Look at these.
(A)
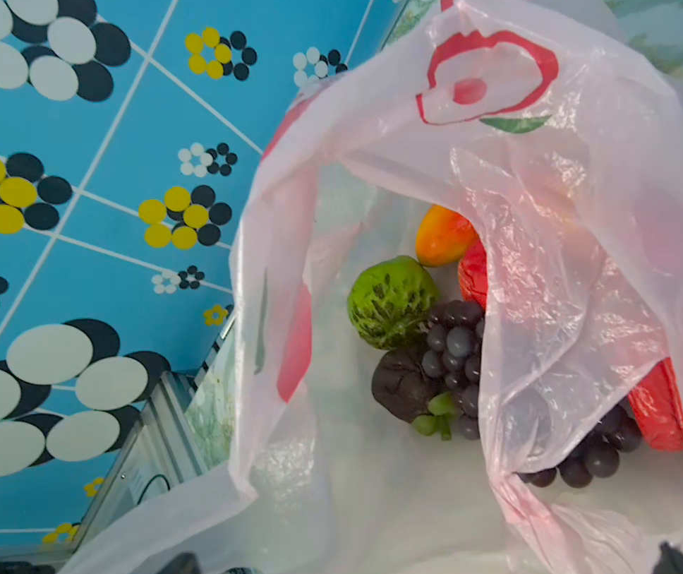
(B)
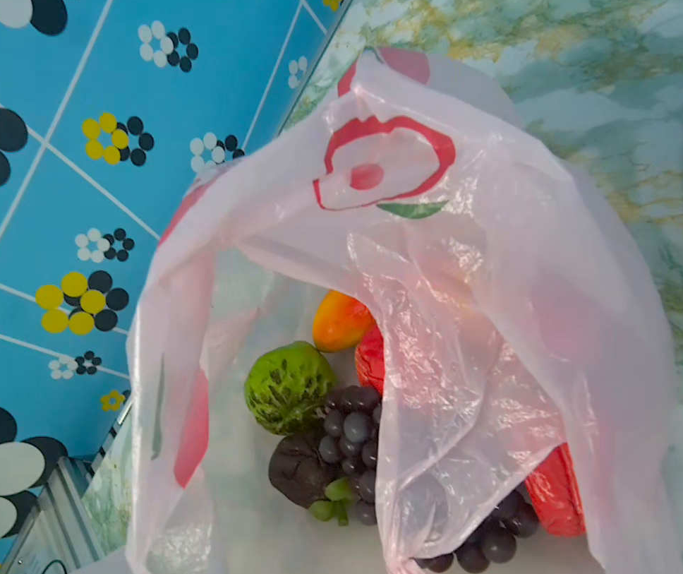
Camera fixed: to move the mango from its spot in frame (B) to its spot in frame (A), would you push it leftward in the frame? no
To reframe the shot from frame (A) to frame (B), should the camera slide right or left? right
